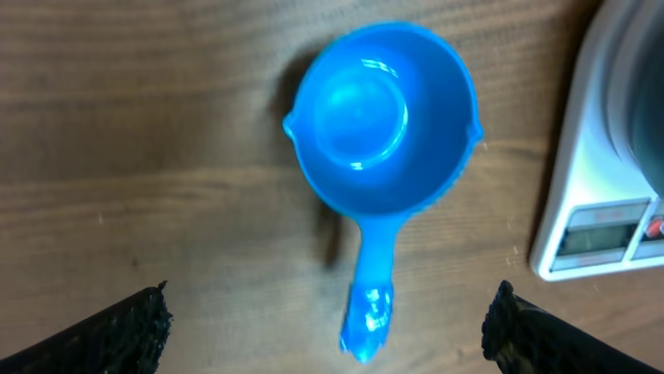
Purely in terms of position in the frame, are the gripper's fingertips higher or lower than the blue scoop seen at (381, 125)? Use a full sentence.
The gripper's fingertips are lower in the frame.
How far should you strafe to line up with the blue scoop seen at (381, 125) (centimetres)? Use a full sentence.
Relative to the jaws, the side-to-side position of the blue scoop seen at (381, 125) is 2.8 centimetres right.
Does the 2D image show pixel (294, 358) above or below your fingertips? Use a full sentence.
In the 2D image, pixel (294, 358) is below the fingertips.
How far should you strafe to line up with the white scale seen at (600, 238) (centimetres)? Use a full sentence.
Relative to the jaws, the side-to-side position of the white scale seen at (600, 238) is 19.2 centimetres right.
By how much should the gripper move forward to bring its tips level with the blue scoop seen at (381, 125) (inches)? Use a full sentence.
Ignoring sideways offset, the blue scoop seen at (381, 125) is ahead of the fingertips along the tool axis by 4.7 inches.
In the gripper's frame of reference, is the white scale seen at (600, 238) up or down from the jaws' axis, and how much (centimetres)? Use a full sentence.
In the gripper frame, the vertical correction needed to align with the white scale seen at (600, 238) is 6.6 centimetres down.
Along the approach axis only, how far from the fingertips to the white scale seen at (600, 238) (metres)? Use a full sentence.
The axial distance from the jaws to the white scale seen at (600, 238) is 0.129 metres.
